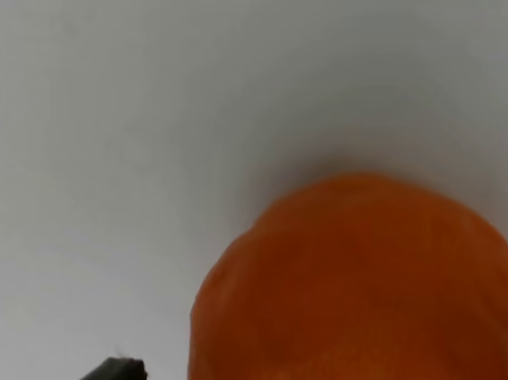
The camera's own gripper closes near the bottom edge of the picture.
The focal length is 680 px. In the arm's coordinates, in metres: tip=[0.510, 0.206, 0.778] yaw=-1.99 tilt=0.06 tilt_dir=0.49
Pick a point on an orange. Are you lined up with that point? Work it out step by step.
Orange: pixel (367, 319)
Going straight down, the gripper lands at: (367, 378)
Error right in the picture ≈ 0.000 m
Error up in the picture ≈ 0.010 m
Picture right, in the arm's axes = (cos(yaw), sin(yaw)) = (cos(-1.99), sin(-1.99)) = (-0.407, -0.913)
Picture up, in the arm's axes = (-sin(yaw), cos(yaw)) = (0.913, -0.407)
Move = error right * picture right + error up * picture up = 0.000 * (-0.407, -0.913) + 0.010 * (0.913, -0.407) = (0.009, -0.004) m
Goal = tip + move = (0.510, 0.206) + (0.009, -0.004) = (0.519, 0.202) m
Distance to move = sqrt(0.009^2 + (-0.004)^2) = 0.010 m
Lined up (within 0.02 m)? 0.010 < 0.02, so yes
